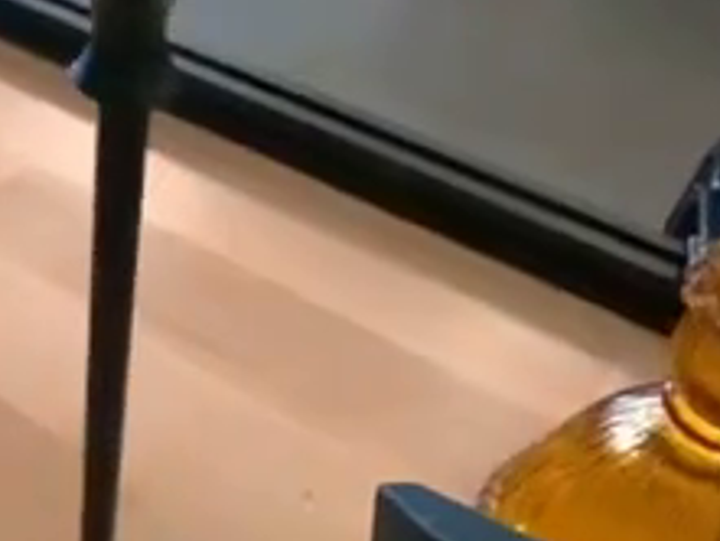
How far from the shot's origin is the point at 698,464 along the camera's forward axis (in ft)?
0.818

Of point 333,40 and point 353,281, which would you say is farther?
point 333,40

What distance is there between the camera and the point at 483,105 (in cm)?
215.4

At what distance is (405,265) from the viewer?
34.9cm

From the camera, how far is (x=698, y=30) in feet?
8.258

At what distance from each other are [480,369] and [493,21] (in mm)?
2165

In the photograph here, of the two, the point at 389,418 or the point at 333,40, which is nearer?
the point at 389,418

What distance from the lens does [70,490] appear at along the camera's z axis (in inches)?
10.23

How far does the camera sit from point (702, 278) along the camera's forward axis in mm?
228

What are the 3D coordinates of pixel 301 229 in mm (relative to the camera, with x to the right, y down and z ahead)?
(-20, -13, 352)

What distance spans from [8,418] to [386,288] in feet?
0.411

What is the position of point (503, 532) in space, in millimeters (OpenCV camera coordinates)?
(12, 23, 98)

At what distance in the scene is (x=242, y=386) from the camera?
11.73 inches

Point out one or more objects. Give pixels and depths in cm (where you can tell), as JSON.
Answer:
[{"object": "amber holder", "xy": [695, 470], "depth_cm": 25.0}, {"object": "tall black candle stick holder", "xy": [99, 307]}]

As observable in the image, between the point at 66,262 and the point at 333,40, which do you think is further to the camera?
the point at 333,40

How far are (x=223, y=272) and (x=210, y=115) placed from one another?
7.8cm

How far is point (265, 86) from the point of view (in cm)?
38.8

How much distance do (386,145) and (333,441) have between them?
12.1cm
